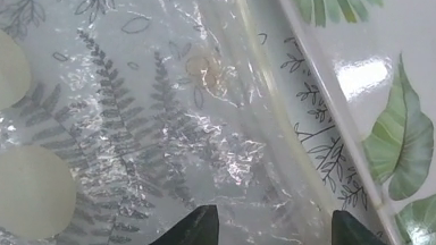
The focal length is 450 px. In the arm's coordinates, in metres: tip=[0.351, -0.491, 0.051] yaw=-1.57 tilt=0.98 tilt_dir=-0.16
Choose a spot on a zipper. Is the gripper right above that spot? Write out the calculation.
Zipper: at (261, 61)
Where the gripper would land: (259, 217)
Offset right in the image ≈ 0.000 m
Offset up in the image ≈ 0.061 m
Image right, in the arm's axes = (cos(yaw), sin(yaw)) = (cos(-1.57), sin(-1.57)) = (0.001, -1.000)
Image up, in the arm's axes = (-sin(yaw), cos(yaw)) = (1.000, 0.001)
Move = offset right * image right + offset up * image up = 0.000 * (0.001, -1.000) + 0.061 * (1.000, 0.001) = (0.061, 0.000) m
Goal = tip + move = (0.351, -0.491) + (0.061, 0.000) = (0.412, -0.491) m
Length of the move = sqrt(0.061^2 + 0.000^2) = 0.061 m
Lined up (within 0.02 m)? 0.061 >= 0.02, so no
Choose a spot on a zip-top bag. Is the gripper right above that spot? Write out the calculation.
Zip-top bag: at (128, 117)
Where the gripper would land: (259, 217)
Offset right in the image ≈ -0.050 m
Offset up in the image ≈ 0.037 m
Image right, in the arm's axes = (cos(yaw), sin(yaw)) = (cos(-1.57), sin(-1.57)) = (0.001, -1.000)
Image up, in the arm's axes = (-sin(yaw), cos(yaw)) = (1.000, 0.001)
Move = offset right * image right + offset up * image up = -0.050 * (0.001, -1.000) + 0.037 * (1.000, 0.001) = (0.037, 0.050) m
Goal = tip + move = (0.351, -0.491) + (0.037, 0.050) = (0.388, -0.441) m
Length of the move = sqrt(0.037^2 + 0.050^2) = 0.062 m
Lined up (within 0.02 m)? 0.062 >= 0.02, so no
